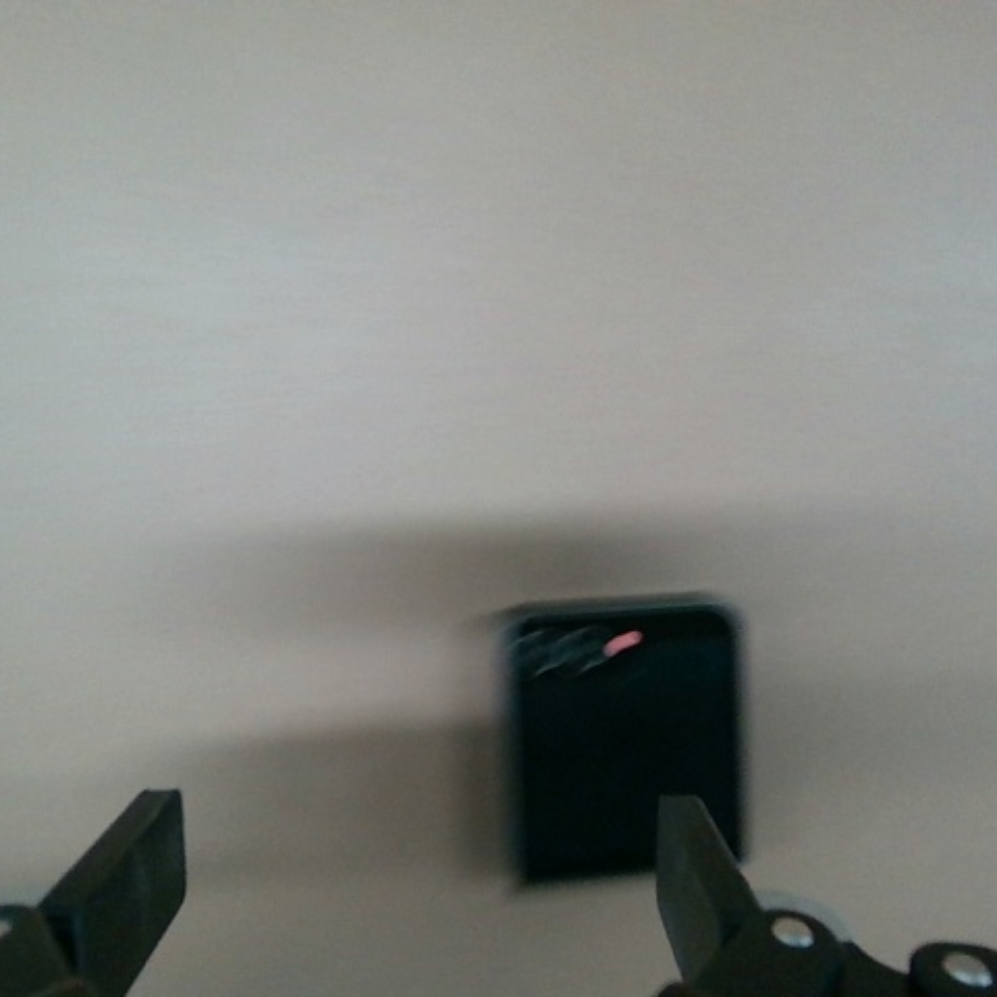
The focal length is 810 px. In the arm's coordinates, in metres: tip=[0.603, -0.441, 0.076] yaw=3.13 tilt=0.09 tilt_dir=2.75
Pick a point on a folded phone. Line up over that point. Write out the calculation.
Folded phone: pixel (624, 738)
Spot straight below the gripper: (417, 682)
Offset right in the picture ≈ 0.053 m
Offset up in the picture ≈ -0.006 m
Picture right, in the arm's axes = (cos(yaw), sin(yaw)) = (cos(3.13), sin(3.13)) = (-1.000, 0.012)
Picture up, in the arm's axes = (-sin(yaw), cos(yaw)) = (-0.012, -1.000)
Move = offset right × picture right + offset up × picture up = 0.053 × (-1.000, 0.012) + (-0.006) × (-0.012, -1.000) = (-0.053, 0.007) m
Target = tip + move = (0.603, -0.441) + (-0.053, 0.007) = (0.550, -0.434) m
Distance to move = √((-0.053)² + 0.007²) = 0.053 m
Lined up to begin with (within 0.02 m)? 0.053 ≥ 0.02, so no
